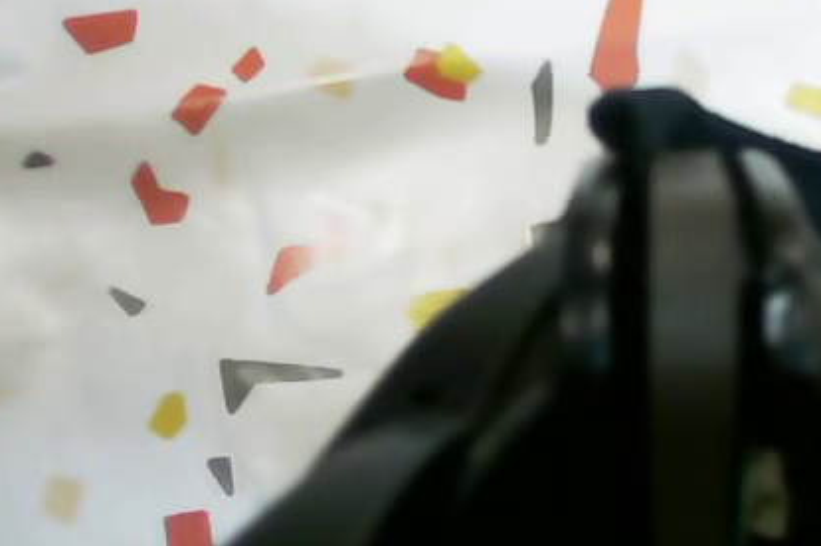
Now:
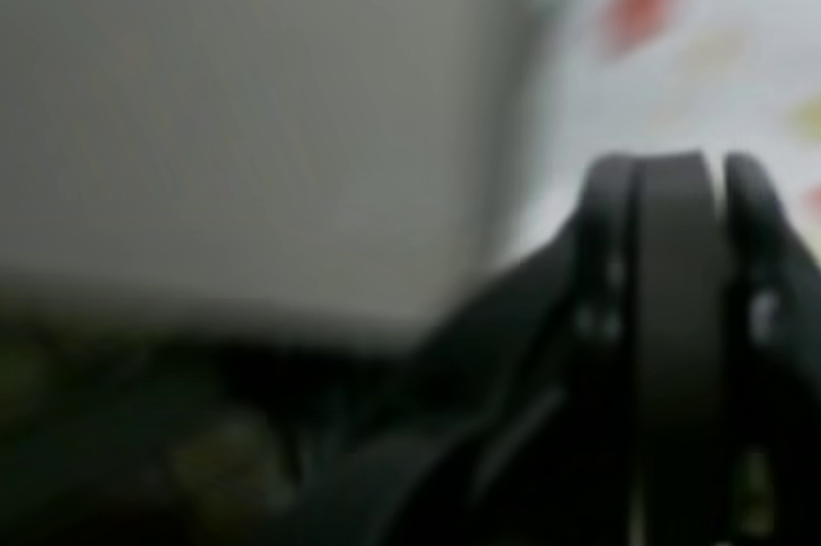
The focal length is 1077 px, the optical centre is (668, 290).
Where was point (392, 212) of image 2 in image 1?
out of view
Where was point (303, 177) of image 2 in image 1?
out of view
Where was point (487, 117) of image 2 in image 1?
out of view
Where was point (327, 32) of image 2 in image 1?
out of view
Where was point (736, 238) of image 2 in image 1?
on the gripper
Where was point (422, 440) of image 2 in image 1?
on the gripper
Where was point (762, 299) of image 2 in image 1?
on the gripper
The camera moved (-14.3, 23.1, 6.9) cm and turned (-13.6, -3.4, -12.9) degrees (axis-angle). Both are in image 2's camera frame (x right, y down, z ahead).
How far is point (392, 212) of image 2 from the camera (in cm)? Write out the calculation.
Same point in image 1: out of view, so can't triangulate
Depth ≈ 19.8 cm
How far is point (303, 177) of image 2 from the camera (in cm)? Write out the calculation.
Same point in image 1: out of view, so can't triangulate
Depth ≈ 20.0 cm
